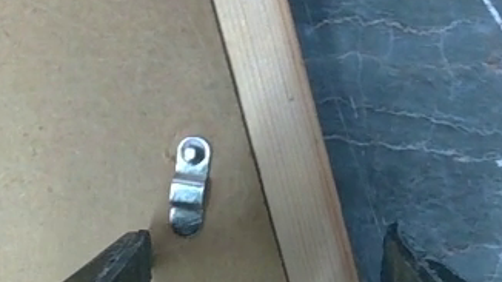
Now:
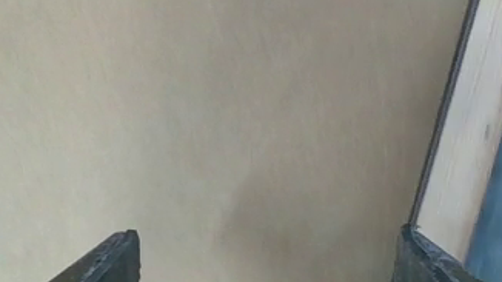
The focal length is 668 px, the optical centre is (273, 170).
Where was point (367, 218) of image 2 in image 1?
hidden
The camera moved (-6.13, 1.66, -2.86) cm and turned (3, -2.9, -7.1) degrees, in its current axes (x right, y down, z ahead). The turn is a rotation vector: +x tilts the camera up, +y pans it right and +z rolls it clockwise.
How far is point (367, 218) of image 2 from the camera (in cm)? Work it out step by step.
In image 1: hidden, so can't triangulate
Depth ≈ 19.6 cm
